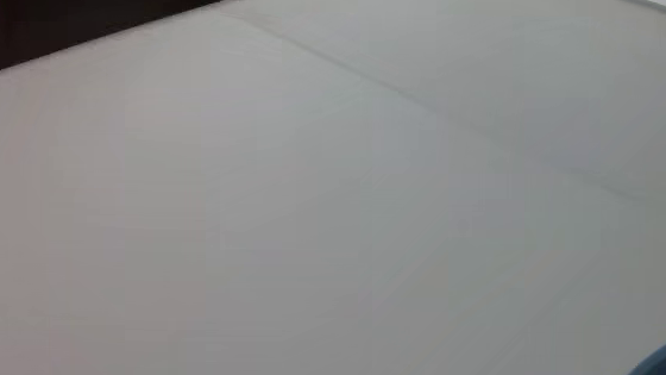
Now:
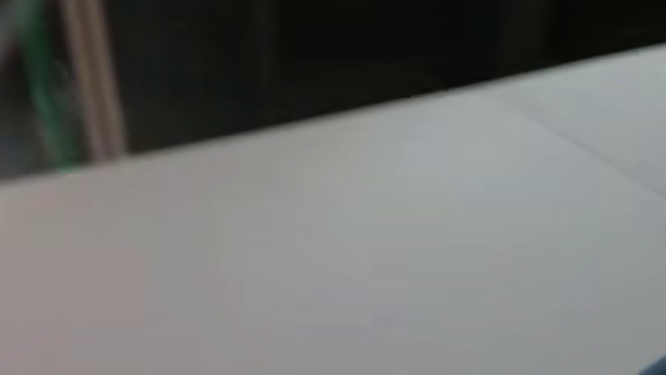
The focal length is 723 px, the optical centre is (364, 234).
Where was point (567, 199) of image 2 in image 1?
[288, 103]
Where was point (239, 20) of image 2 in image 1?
out of view
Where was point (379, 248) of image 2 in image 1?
[90, 180]
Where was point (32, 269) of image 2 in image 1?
out of view
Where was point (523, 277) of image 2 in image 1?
[248, 186]
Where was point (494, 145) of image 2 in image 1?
[210, 58]
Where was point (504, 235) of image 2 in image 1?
[227, 147]
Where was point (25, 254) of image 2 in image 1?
out of view
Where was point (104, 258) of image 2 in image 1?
out of view
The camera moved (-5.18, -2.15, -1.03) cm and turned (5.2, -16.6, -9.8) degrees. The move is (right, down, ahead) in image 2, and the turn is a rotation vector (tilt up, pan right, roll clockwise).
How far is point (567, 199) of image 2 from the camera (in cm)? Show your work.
In image 1: (288, 103)
Lens distortion: small
Without the rotation = (288, 103) rotated by (-5.2, 16.6, 9.8) degrees = (516, 176)
Shift in x = 516 - 567 = -51 px
Pixels from centre = 516 - 364 = 152 px
Depth = (focal length * move right - pixels from centre * move ahead) / shift = (723 * (-5.18) - 152 * (-1.03)) / (-51) = (-3745.14 - (-156.56)) / (-51) = -3588.58 / (-51) = 70.4 cm
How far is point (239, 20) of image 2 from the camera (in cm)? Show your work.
In image 1: out of view, so can't triangulate
Estimated depth ≈ 124.5 cm
